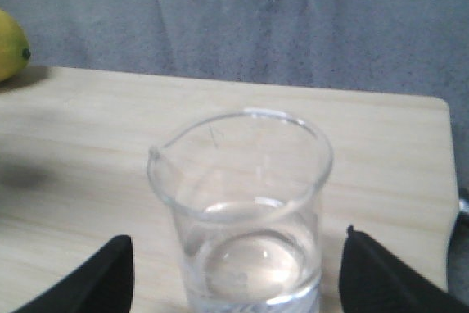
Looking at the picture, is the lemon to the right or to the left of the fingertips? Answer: left
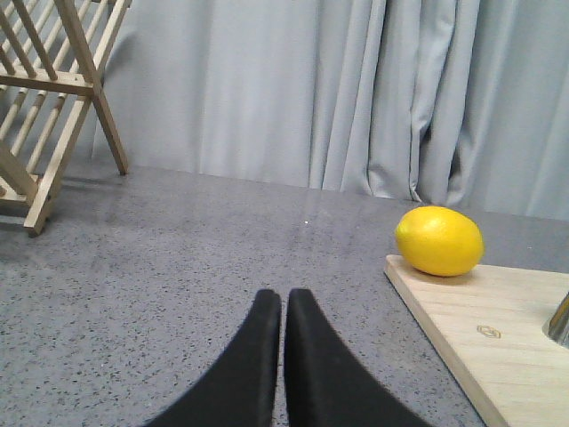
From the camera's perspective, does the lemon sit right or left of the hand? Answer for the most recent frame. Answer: right
